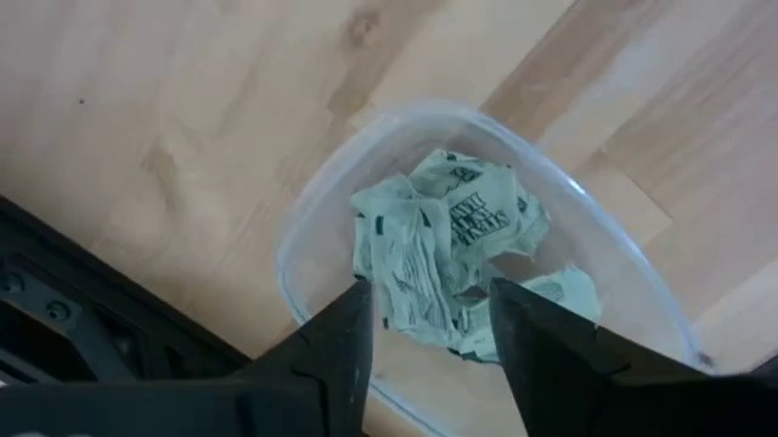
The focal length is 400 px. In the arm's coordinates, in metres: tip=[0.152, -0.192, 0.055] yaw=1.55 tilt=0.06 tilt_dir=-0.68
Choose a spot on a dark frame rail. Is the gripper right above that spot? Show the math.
Dark frame rail: pixel (85, 322)
Going straight down, the gripper lands at: (424, 237)
Gap right in the image ≈ -0.143 m
Gap up in the image ≈ -0.041 m
Image right, in the arm's axes = (cos(yaw), sin(yaw)) = (cos(1.55), sin(1.55)) = (0.021, 1.000)
Image up, in the arm's axes = (-sin(yaw), cos(yaw)) = (-1.000, 0.021)
Move = gap right × image right + gap up × image up = -0.143 × (0.021, 1.000) + (-0.041) × (-1.000, 0.021) = (0.038, -0.144) m
Goal = tip + move = (0.152, -0.192) + (0.038, -0.144) = (0.190, -0.336) m
Length of the move = √(0.038² + (-0.144)²) = 0.149 m
Lined up (within 0.02 m)? 0.149 ≥ 0.02, so no
